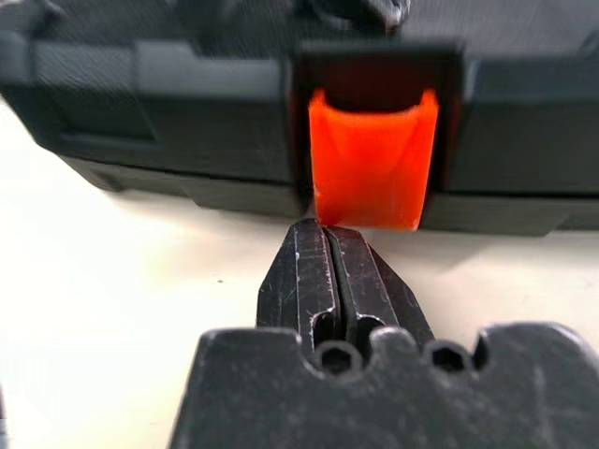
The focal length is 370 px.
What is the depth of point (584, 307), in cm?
9.8
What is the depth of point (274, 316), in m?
0.063
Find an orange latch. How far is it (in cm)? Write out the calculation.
Pixel: (371, 156)
Endpoints: (312, 159), (430, 159)
Apparent span = 430 - 312 = 118 px
Physical span ≈ 2.5 cm
Depth = focal length * physical span / apparent span = 370 * 2.5 / 118 = 7.8 cm
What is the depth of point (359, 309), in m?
0.062
